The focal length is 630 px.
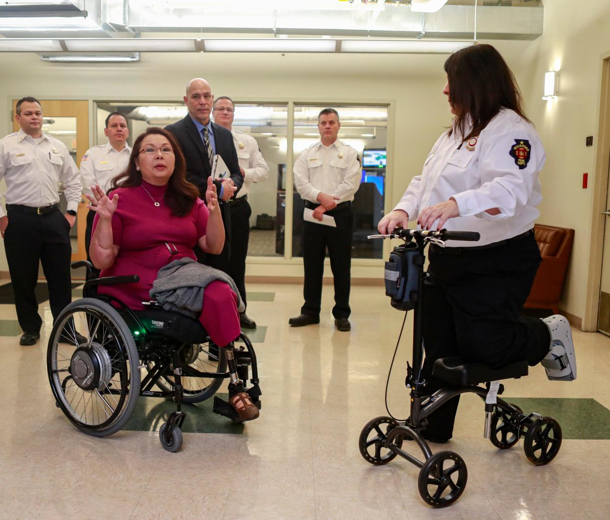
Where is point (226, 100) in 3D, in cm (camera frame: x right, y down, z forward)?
(-60, -123, 484)

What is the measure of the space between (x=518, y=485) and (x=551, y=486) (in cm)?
11

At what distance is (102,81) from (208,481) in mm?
5721

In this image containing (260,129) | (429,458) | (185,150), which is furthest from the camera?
(260,129)

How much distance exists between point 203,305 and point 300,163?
282 cm

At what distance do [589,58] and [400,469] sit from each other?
3.82m

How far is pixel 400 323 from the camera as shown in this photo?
4.91 m

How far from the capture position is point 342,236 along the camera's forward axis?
4.76 metres

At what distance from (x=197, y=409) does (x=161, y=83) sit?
483 centimetres

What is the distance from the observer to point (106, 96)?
22.5ft

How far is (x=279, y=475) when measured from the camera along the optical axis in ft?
7.20

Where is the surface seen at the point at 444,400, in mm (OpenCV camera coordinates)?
(470, 473, 2113)

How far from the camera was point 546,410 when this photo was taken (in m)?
2.91

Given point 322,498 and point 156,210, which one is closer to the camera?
point 322,498

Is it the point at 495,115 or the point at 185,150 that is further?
the point at 185,150

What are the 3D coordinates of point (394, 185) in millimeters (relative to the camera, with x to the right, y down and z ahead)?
(990, -827, 6938)

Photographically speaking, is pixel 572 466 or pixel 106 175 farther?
pixel 106 175

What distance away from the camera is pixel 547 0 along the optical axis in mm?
5574

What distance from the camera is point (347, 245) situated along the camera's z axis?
15.7 feet

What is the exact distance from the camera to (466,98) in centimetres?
208

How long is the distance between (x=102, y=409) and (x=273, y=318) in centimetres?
230

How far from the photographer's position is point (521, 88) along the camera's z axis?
614 centimetres

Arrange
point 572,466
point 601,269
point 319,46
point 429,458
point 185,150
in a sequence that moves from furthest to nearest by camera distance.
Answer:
point 319,46 → point 601,269 → point 185,150 → point 572,466 → point 429,458
